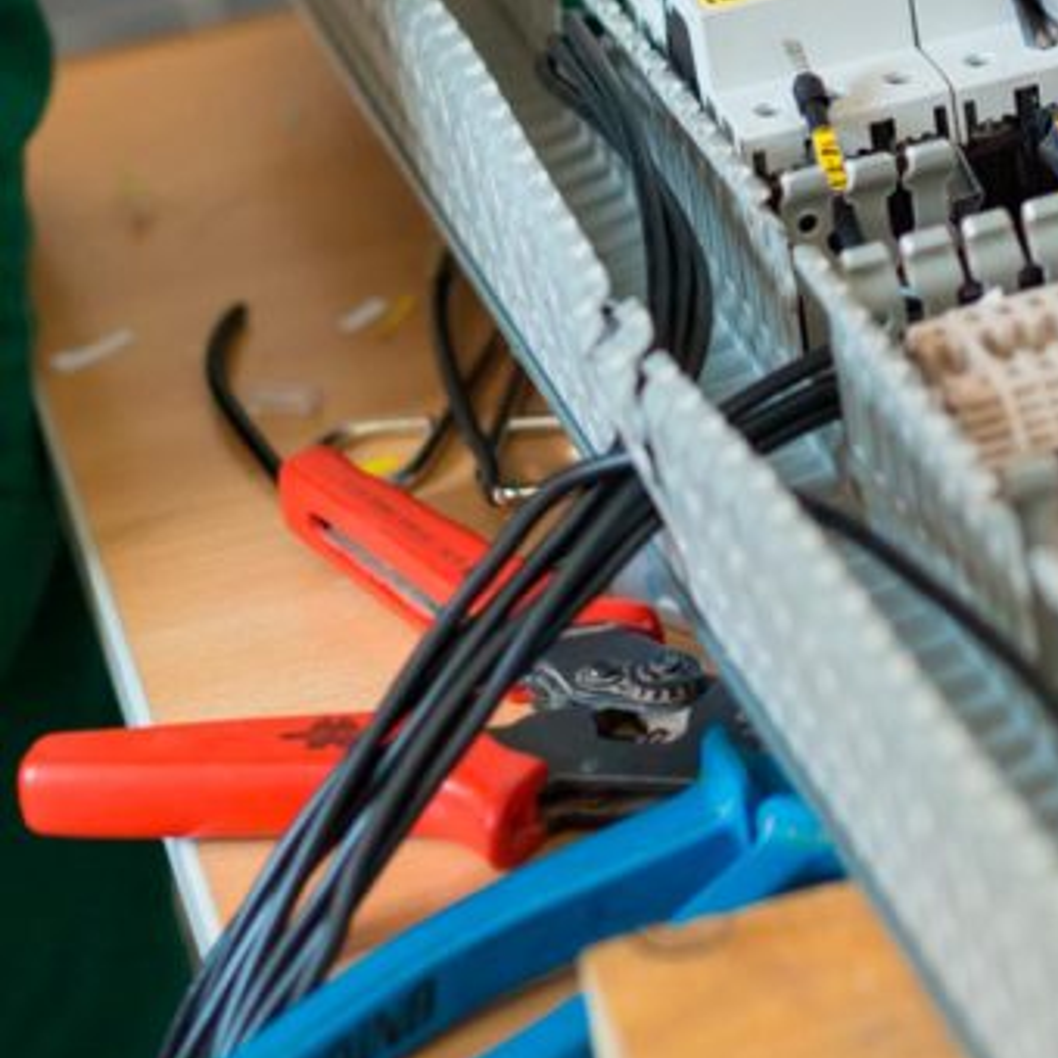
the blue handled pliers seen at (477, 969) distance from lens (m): 1.17
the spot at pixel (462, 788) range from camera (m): 1.21
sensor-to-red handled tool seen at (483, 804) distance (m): 1.21
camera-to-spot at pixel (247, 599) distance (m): 1.33
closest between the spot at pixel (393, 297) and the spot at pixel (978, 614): spot at pixel (978, 614)
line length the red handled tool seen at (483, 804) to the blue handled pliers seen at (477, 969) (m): 0.05
